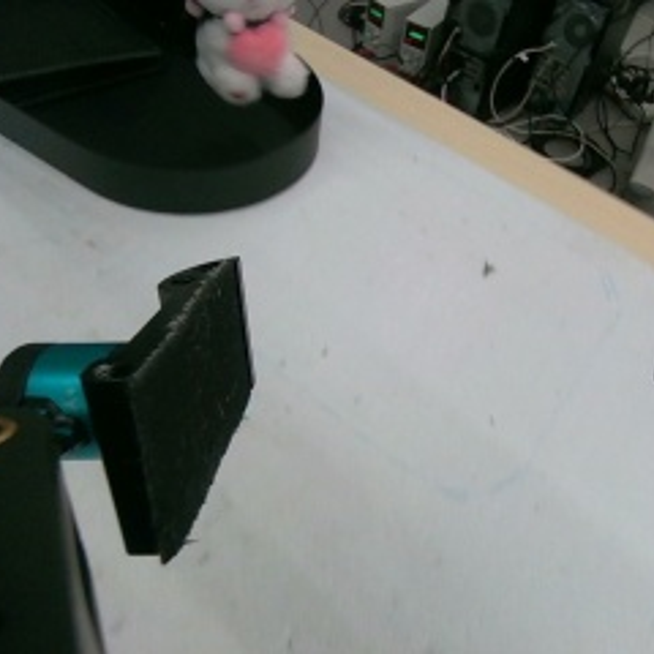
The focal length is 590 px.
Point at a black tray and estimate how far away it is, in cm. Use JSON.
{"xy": [69, 72], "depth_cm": 35.0}
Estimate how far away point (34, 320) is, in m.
0.257
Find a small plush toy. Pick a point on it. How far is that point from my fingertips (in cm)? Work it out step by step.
Where the fingertips would meet: at (454, 361), depth ≈ 11.2 cm
Small plush toy: at (246, 61), depth ≈ 30.9 cm
Forward = object depth - fingertip depth = 30.9 - 11.2 = 19.7 cm
Right of the fingertips ≈ -9.3 cm
Down from the fingertips ≈ -14.5 cm
Straight-line distance = √(forward² + right² + down²) = √(19.7² + (-9.3)² + (-14.5)²) = 26.2 cm
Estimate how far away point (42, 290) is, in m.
0.268
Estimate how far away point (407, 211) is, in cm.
34.6
